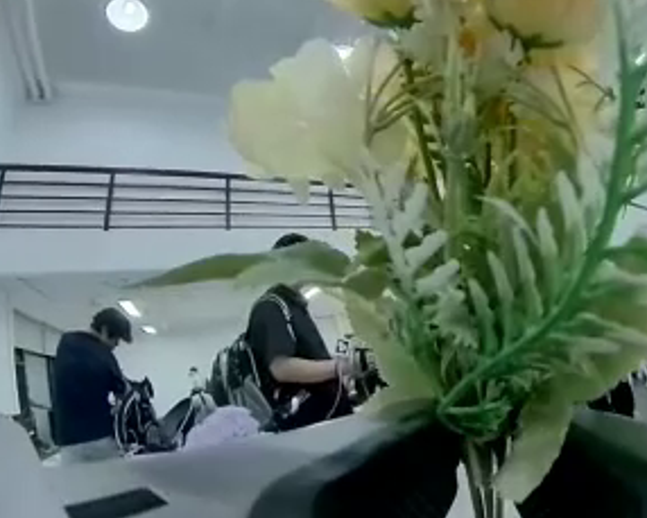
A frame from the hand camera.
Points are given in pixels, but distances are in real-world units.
[request] Tell me how far it is between the spot at pixel (173,213) and the spot at pixel (186,150). Use a full sentence.
[reply] Measured point to point, the spot at pixel (173,213) and the spot at pixel (186,150) are 1.00 m apart.
[request] Less than 11 m between the lens and the spot at pixel (211,75)?
[reply] yes
[request] What's the range from the camera to the spot at pixel (175,116)? Use a full sentence.
[reply] The distance from the camera to the spot at pixel (175,116) is 5.25 m.
[request] For this image, determine the depth of the spot at pixel (324,12). Use a full sentence.
[reply] In camera coordinates, the spot at pixel (324,12) has a depth of 4.79 m.
[request] What is the Euclidean distance between the spot at pixel (324,12) and the spot at pixel (211,75)? Use a full sentence.
[reply] Measured in 3D, the distance from the spot at pixel (324,12) to the spot at pixel (211,75) is 1.98 m.
[request] i need the depth for the spot at pixel (320,19)
Use a full sentence.
[reply] The distance between the lens and the spot at pixel (320,19) is 4.94 m.
